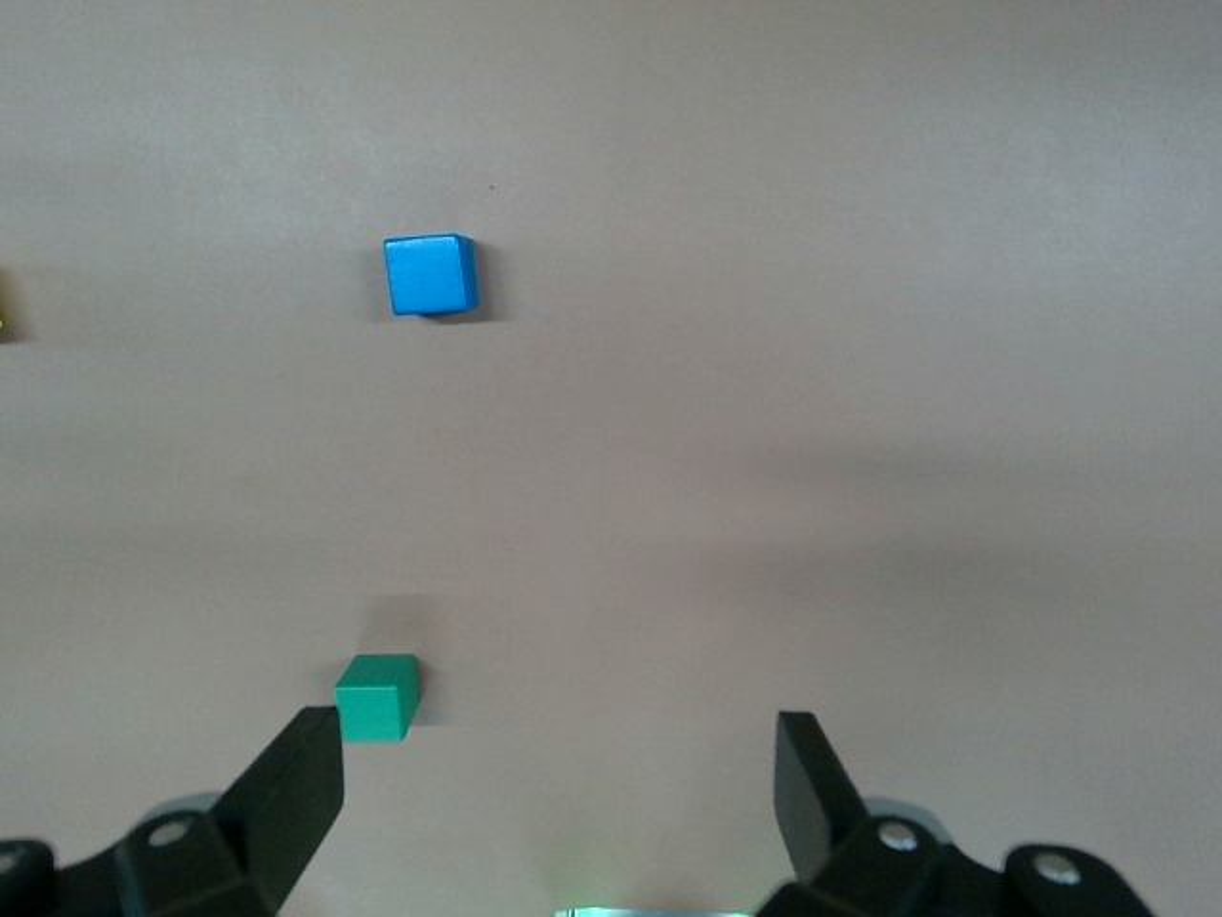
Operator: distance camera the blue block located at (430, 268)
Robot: Looks like 48.4 cm.
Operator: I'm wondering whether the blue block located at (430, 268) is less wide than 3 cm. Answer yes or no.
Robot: no
